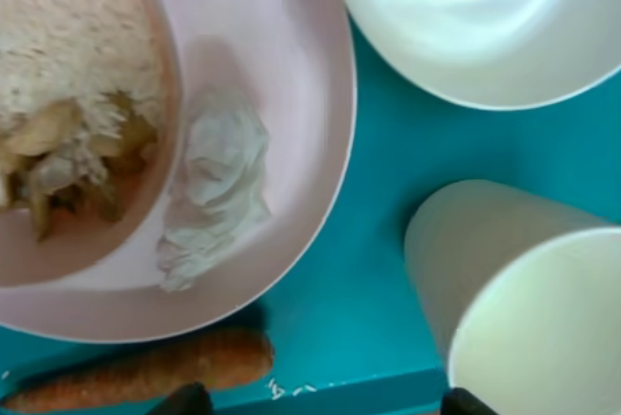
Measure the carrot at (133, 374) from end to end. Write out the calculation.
Actual size ≈ 12.4 cm
Edge pixels: (7, 398), (271, 350)
Size in pixels = √((271 - 7)² + (398 - 350)²) = 268 px
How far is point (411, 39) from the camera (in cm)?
16.7
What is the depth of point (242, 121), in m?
0.16
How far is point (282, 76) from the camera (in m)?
0.17
